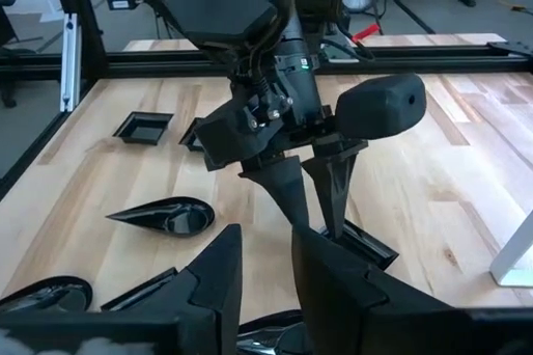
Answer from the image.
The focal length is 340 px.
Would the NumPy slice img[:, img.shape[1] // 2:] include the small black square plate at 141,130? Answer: no
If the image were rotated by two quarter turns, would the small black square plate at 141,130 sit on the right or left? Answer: right
